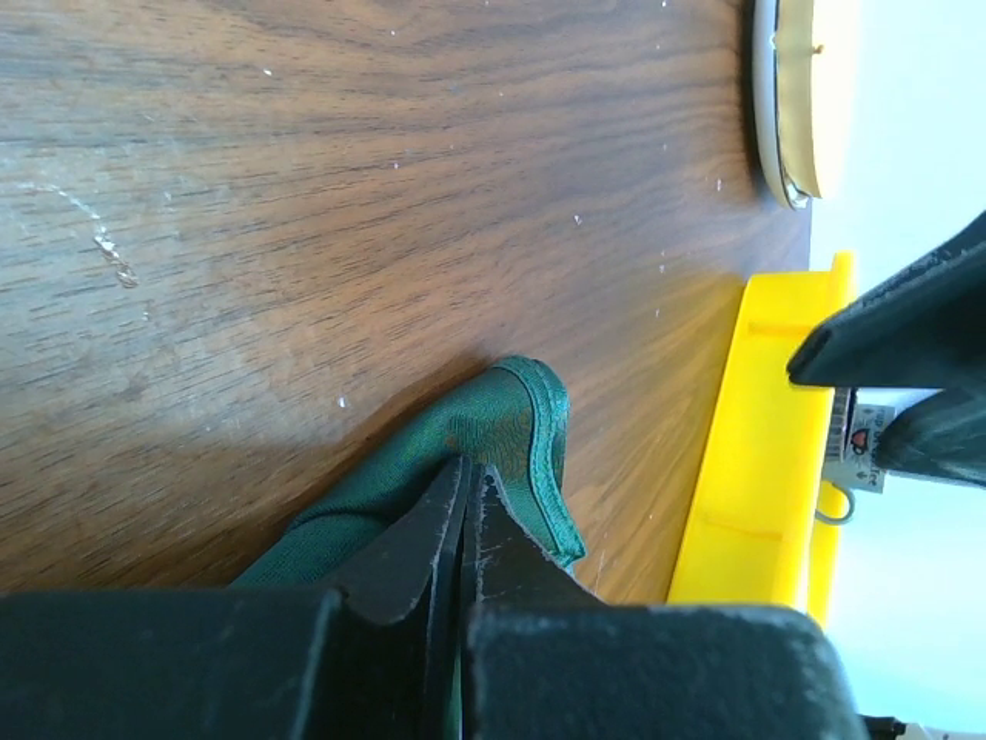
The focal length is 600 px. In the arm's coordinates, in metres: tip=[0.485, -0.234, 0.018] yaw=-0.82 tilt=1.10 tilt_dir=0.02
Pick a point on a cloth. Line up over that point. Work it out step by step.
Cloth: at (504, 420)
Spot straight below the gripper: (441, 467)
Error right in the image ~ 0.008 m
Error up in the image ~ 0.013 m
Image right, in the arm's axes = (cos(yaw), sin(yaw)) = (cos(-0.82), sin(-0.82)) = (0.682, -0.731)
Image up, in the arm's axes = (-sin(yaw), cos(yaw)) = (0.731, 0.682)
Move = error right * image right + error up * image up = 0.008 * (0.682, -0.731) + 0.013 * (0.731, 0.682) = (0.015, 0.003) m
New position = tip + move = (0.485, -0.234) + (0.015, 0.003) = (0.500, -0.231) m
Distance to move = sqrt(0.015**2 + 0.003**2) = 0.015 m
Lined up before the move (within 0.02 m)? 0.015 < 0.02, so yes
